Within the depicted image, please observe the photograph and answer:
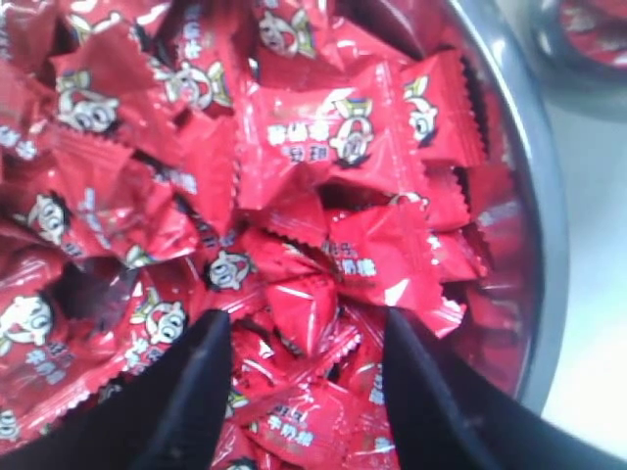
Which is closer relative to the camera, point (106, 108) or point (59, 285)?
point (106, 108)

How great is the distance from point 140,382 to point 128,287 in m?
0.056

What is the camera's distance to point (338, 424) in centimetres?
14.3

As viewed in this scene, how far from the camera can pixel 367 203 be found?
0.123 meters

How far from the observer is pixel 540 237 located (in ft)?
0.388

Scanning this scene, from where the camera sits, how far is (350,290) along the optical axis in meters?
0.125

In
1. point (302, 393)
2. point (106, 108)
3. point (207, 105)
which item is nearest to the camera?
point (106, 108)

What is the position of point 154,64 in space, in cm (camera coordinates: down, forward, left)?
(-3.1, 9.9, 3.2)

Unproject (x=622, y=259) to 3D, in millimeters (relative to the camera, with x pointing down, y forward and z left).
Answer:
(16, 165, -105)

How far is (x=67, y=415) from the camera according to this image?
0.130 metres

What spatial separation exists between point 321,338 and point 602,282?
4.12 inches

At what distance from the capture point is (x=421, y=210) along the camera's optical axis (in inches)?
4.46

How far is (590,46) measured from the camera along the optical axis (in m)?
0.099

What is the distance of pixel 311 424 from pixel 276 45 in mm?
106

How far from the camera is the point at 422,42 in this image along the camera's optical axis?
115 mm

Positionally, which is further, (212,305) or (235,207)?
(212,305)

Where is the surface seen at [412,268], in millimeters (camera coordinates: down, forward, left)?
(13, 118, -25)

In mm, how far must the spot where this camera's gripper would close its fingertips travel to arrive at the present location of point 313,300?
11

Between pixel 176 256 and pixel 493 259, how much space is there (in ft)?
0.276

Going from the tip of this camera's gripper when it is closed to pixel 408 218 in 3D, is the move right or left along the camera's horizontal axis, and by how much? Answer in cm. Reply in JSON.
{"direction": "right", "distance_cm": 2.3}

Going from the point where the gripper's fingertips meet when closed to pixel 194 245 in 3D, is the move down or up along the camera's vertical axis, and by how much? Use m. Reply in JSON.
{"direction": "up", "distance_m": 0.025}

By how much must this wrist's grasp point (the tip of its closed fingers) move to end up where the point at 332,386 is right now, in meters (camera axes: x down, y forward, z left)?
(0.019, 0.023, -0.007)

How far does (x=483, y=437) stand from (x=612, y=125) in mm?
127

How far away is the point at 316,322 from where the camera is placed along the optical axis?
11.8 cm

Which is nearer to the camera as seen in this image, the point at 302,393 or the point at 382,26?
the point at 382,26

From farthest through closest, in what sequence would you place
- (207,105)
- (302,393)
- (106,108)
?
(302,393) > (207,105) > (106,108)
